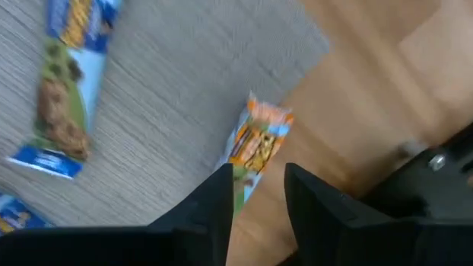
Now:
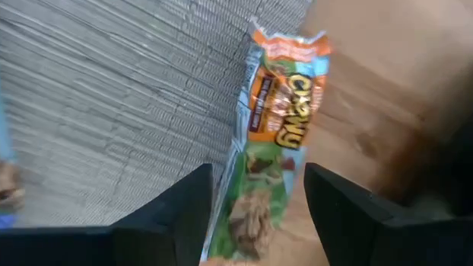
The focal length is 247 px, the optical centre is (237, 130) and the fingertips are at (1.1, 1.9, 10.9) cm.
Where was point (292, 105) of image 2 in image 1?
[259, 148]
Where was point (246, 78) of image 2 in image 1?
[236, 126]
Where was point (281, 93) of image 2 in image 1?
[254, 141]
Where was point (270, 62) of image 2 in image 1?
[252, 121]
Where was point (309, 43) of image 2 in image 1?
[281, 115]
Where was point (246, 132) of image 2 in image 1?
[228, 156]
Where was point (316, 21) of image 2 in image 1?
[289, 102]
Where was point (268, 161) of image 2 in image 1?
[237, 177]
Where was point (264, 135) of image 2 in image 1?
[238, 161]
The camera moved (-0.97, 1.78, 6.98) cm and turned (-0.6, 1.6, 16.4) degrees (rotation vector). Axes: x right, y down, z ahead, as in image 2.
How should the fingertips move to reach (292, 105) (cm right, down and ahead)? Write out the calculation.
Same point in image 1: (259, 148)
Lens distortion: small
Corrected for the turn = (259, 148) rotated by (0.6, -1.6, -16.4) degrees = (256, 139)
Disparity in x = 256 - 292 = -36 px
Pixels from centre = 256 - 237 = 19 px
Depth = (focal length × move right - pixels from centre × move ahead) / disparity = (247 × (-0.97) - 19 × 6.98) / (-36) = (-239.59 - 132.62) / (-36) = -372.21 / (-36) = 10.3 cm
Right of the camera = (x - centre x) × depth / focal length = (292 - 237) × 10.3 / 247 = 2.3 cm
Down from the camera = (y - centre y) × depth / focal length = (105 - 130) × 10.3 / 247 = -1.0 cm
From the fingertips = (right, down, depth) - fingertips = (2.3, -1.0, 10.3) - (1.1, 1.9, 10.9) = (1.2, -2.9, -0.6) cm
Between the fingers? no
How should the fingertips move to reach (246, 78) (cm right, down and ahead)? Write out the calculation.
Same point in image 1: (236, 126)
Lens distortion: small
Corrected for the turn = (236, 126) rotated by (0.6, -1.6, -16.4) degrees = (228, 125)
Disparity in y = 125 - 78 = 47 px
Pixels from centre = 125 - 130 = -5 px
Depth = (focal length × move down - pixels from centre × move ahead) / disparity = (247 × 1.78 - (-5) × 6.98) / 47 = (439.66 - (-34.9)) / 47 = 474.56 / 47 = 10.1 cm
Right of the camera = (x - centre x) × depth / focal length = (246 - 237) × 10.1 / 247 = 0.4 cm
Down from the camera = (y - centre y) × depth / focal length = (78 - 130) × 10.1 / 247 = -2.1 cm
From the fingertips = (right, down, depth) - fingertips = (0.4, -2.1, 10.1) - (1.1, 1.9, 10.9) = (-0.7, -4.0, -0.8) cm
Between the fingers? no
